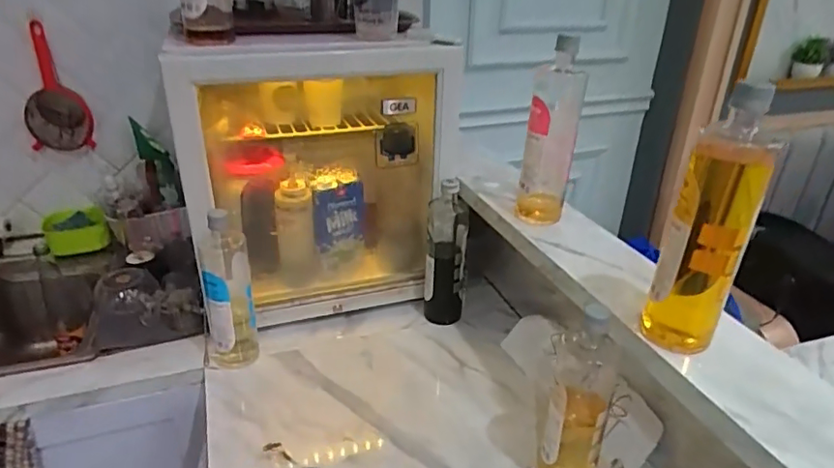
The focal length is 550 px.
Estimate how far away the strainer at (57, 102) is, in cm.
117.3
